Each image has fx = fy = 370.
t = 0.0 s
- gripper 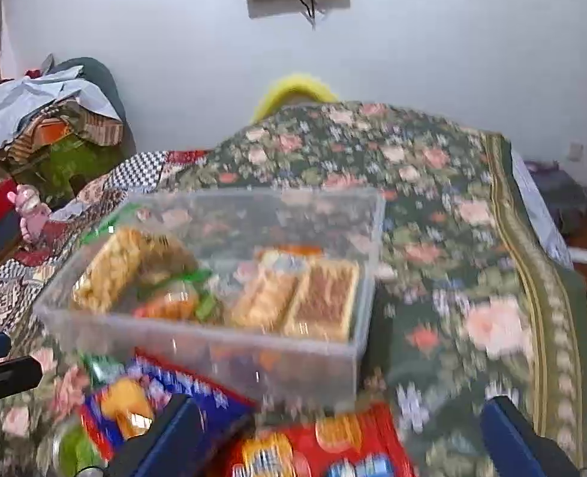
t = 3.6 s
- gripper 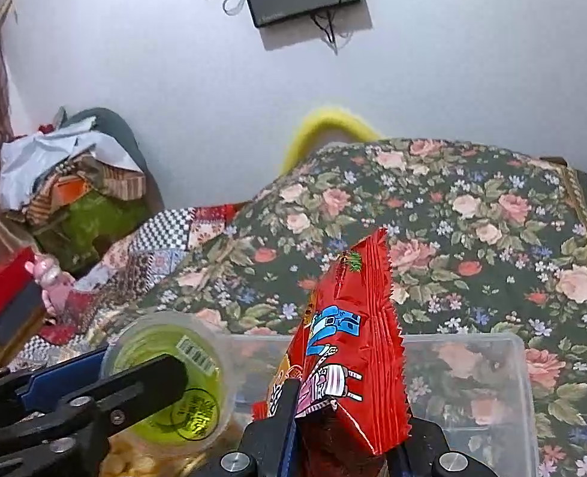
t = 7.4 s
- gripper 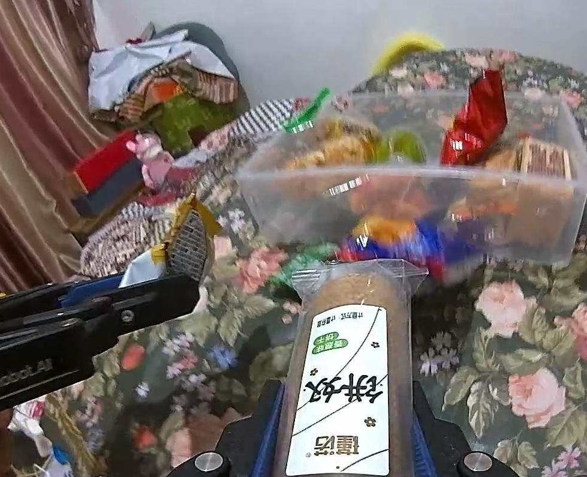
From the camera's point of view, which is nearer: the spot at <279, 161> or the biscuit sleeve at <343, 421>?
the biscuit sleeve at <343, 421>
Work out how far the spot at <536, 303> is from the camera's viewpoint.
19.5 cm
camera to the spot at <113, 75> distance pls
158.6 cm
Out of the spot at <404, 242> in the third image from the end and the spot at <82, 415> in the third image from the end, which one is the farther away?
the spot at <404, 242> in the third image from the end
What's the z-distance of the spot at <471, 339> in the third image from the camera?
19.1 cm
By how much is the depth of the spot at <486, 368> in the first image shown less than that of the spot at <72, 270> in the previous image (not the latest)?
126.0 cm
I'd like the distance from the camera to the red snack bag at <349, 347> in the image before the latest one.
9.1 cm
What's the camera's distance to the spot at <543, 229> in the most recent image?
19.7 cm
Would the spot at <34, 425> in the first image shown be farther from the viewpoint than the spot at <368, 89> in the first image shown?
no
